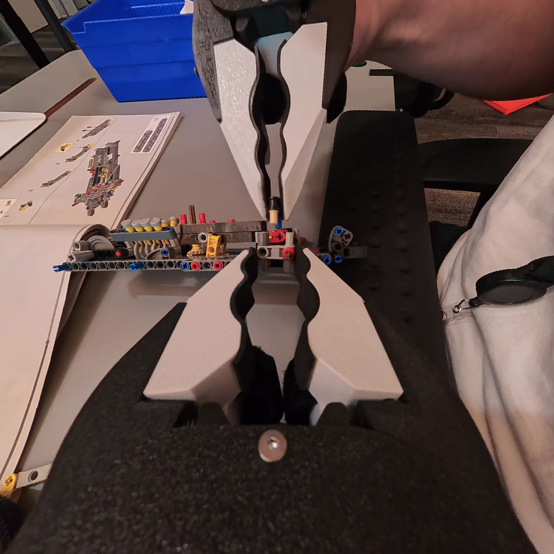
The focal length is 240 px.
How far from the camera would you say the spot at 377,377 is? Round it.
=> 3 inches
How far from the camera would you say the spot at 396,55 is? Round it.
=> 9 inches
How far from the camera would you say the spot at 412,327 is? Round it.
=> 7 inches
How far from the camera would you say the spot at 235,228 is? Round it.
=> 7 inches
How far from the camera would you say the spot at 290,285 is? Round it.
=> 9 inches
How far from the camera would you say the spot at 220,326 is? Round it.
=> 3 inches
